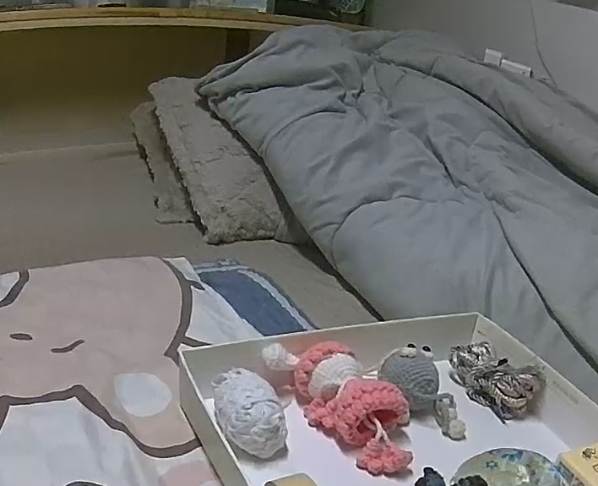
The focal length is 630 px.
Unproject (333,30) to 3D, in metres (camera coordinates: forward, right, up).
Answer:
(1.119, 0.070, 0.397)

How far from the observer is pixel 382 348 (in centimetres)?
57.8

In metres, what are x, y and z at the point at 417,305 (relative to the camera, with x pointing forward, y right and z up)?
(0.685, 0.130, -0.065)

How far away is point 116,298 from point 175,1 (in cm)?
107.3

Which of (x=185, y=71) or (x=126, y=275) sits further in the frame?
(x=185, y=71)

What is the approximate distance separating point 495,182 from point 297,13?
0.819 meters

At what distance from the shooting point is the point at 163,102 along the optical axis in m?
1.091

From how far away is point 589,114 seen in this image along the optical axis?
3.343 feet

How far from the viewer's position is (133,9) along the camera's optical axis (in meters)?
1.152

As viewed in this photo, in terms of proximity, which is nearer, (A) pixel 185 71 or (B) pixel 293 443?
(B) pixel 293 443

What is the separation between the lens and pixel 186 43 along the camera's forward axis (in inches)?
58.14

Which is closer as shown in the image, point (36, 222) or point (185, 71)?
point (36, 222)

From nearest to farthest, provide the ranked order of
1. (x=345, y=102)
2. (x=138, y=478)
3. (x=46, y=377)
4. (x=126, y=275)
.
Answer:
1. (x=138, y=478)
2. (x=46, y=377)
3. (x=126, y=275)
4. (x=345, y=102)

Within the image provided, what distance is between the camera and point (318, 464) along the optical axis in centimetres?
44.5

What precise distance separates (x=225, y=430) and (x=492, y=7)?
3.937ft

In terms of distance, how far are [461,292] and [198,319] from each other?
277 mm

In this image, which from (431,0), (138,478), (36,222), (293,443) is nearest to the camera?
(138,478)

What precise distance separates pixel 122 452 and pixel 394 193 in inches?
20.21

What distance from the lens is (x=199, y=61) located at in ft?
4.946

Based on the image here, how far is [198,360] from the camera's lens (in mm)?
491

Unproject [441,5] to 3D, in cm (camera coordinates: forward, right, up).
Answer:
(143.6, 34.9, 59.2)

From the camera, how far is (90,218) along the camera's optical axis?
3.109 feet

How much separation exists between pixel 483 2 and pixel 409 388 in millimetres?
1117
